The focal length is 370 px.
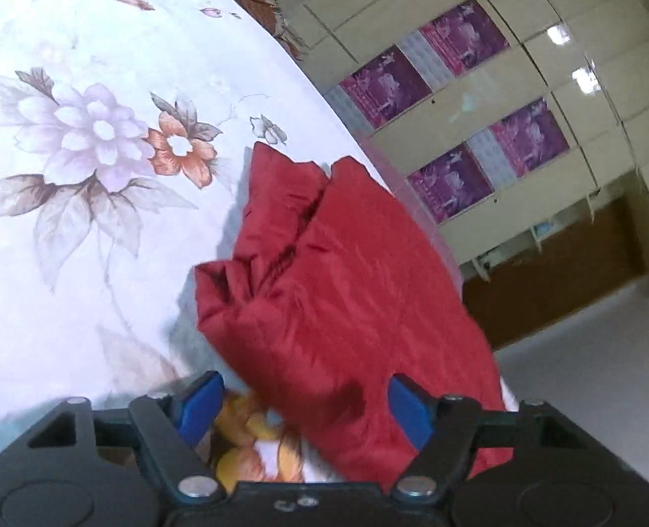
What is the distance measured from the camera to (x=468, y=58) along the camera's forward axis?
2.02m

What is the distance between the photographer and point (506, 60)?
6.377ft

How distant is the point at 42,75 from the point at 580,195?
280.5 centimetres

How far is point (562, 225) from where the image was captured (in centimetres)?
258.4

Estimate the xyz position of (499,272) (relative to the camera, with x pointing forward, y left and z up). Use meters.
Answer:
(2.921, -1.472, -0.049)

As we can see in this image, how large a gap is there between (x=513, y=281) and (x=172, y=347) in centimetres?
324.1

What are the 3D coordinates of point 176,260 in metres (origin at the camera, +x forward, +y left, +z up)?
(0.176, 0.073, 0.003)

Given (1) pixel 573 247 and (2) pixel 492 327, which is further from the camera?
(2) pixel 492 327

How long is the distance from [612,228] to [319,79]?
2.60 m

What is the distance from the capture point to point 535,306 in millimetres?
2948

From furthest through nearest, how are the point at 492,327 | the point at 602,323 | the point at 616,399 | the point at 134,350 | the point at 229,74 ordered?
the point at 492,327, the point at 602,323, the point at 616,399, the point at 229,74, the point at 134,350

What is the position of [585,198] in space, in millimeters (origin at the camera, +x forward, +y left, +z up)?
(2208, -1889, 516)

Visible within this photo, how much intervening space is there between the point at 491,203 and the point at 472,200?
0.14m

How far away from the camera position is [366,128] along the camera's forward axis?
7.909 ft

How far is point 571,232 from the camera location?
2.59 metres

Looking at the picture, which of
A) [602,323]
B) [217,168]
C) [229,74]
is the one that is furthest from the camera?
[602,323]

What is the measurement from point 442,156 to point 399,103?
45.4 centimetres

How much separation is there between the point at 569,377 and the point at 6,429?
3.24 meters

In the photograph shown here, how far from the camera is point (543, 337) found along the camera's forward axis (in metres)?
2.99

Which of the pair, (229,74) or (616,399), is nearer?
(229,74)

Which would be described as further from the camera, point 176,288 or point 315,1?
point 315,1

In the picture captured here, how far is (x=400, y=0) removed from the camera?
1951mm

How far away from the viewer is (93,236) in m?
0.14
